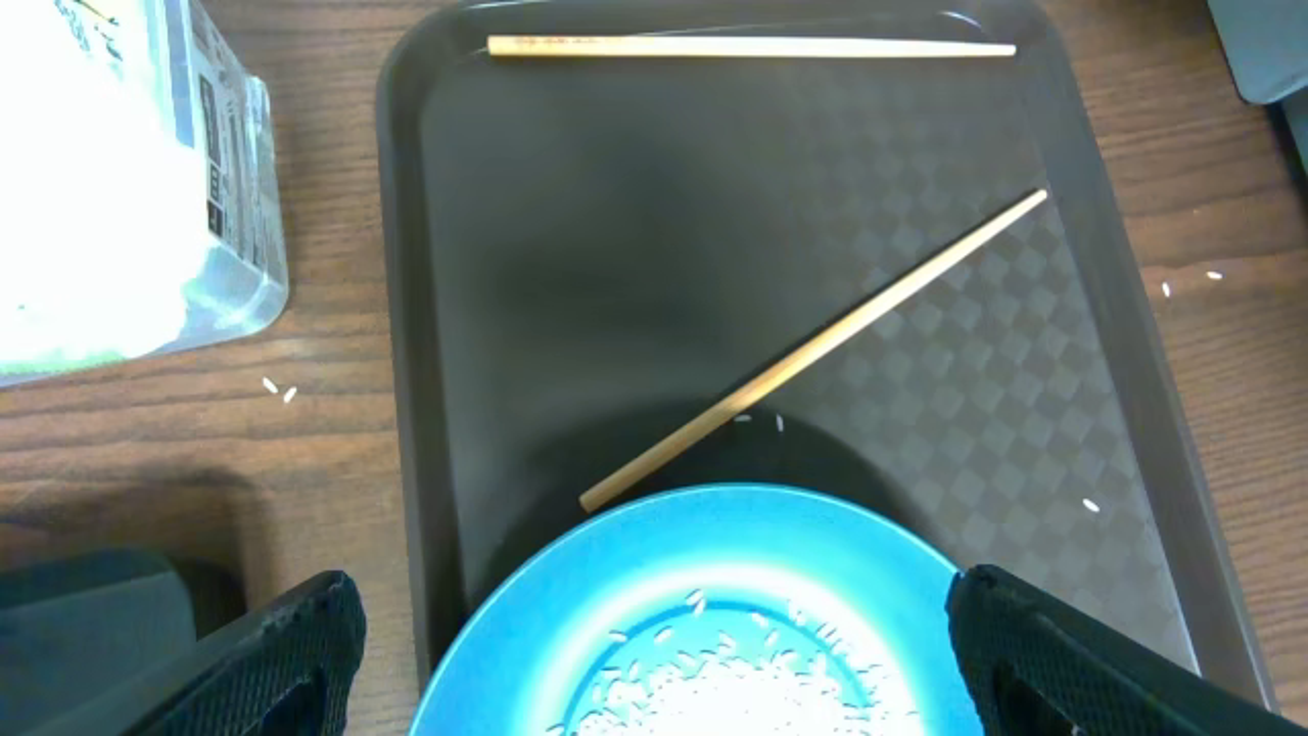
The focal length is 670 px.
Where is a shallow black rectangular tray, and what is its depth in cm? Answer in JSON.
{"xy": [650, 211], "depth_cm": 27.8}
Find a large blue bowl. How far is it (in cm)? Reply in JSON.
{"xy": [720, 565], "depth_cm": 23.8}
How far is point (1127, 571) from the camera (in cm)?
25.9
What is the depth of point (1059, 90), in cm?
30.7
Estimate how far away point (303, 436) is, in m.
0.249
